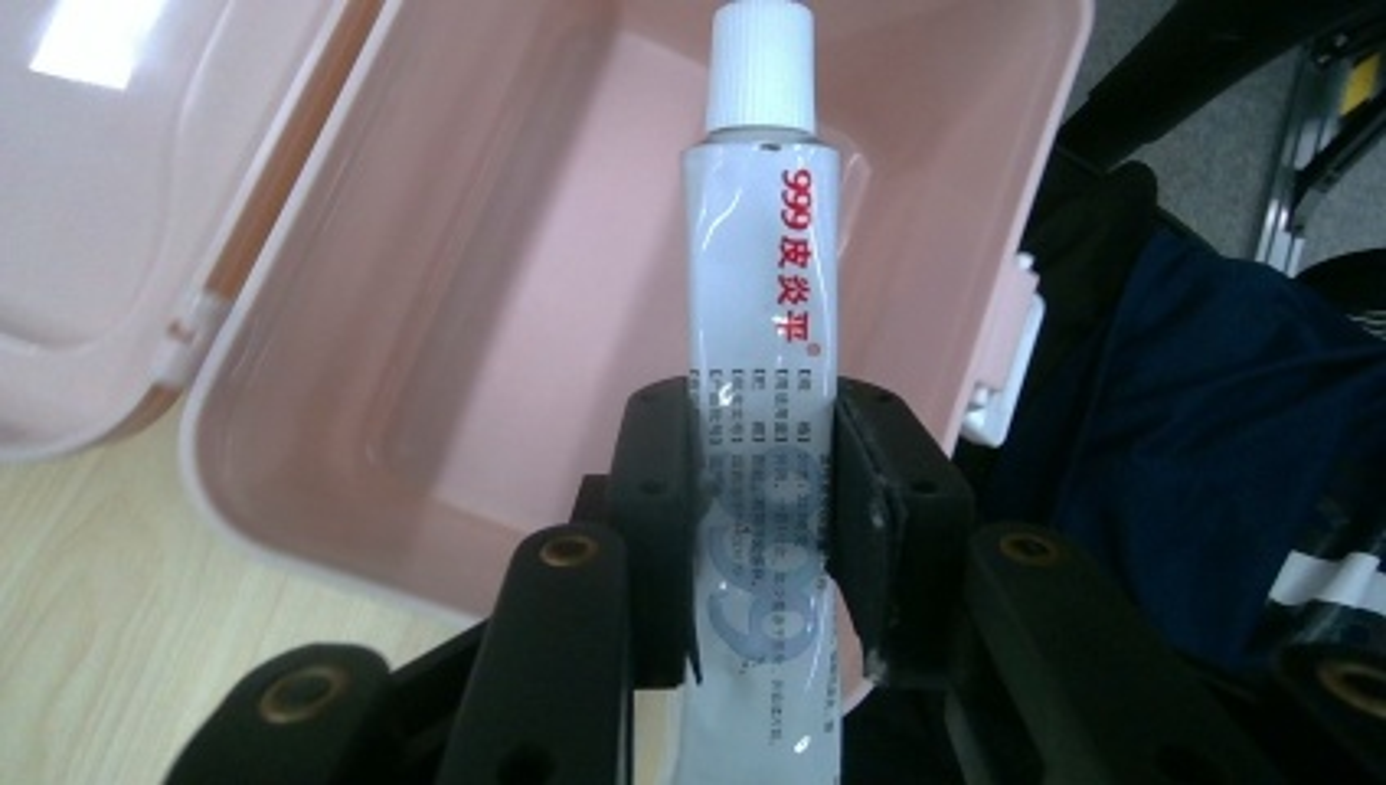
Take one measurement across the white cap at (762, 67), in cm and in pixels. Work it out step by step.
Physical span ≈ 1.4 cm
Edges: (710, 67), (812, 67)
Span in the image = 812 − 710 = 102 px
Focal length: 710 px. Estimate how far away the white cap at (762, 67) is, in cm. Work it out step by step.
Distance from the camera = focal length × physical span ÷ span in the image = 710 × 1.4 ÷ 102 = 9.7 cm
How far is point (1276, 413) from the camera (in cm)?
34.8
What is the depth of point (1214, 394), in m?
0.352
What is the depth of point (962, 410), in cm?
17.4
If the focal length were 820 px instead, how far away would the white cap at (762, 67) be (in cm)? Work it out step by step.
Distance from the camera = focal length × physical span ÷ span in the image = 820 × 1.4 ÷ 102 = 11.3 cm
